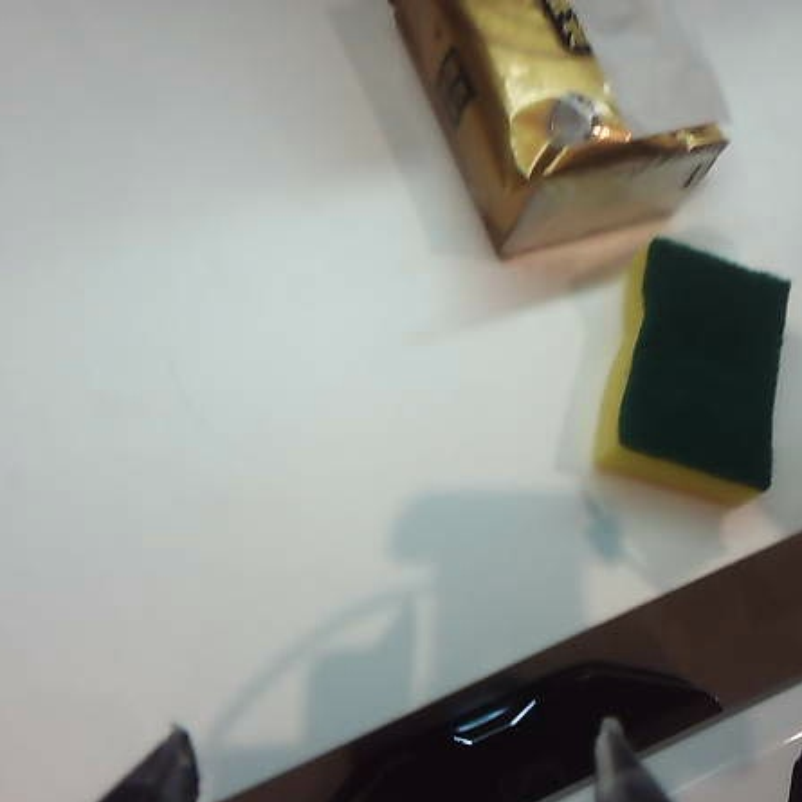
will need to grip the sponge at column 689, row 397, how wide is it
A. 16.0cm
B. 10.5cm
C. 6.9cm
C. 6.9cm
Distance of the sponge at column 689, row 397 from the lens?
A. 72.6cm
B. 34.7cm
B. 34.7cm
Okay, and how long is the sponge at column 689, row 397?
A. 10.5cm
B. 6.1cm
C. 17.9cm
A. 10.5cm
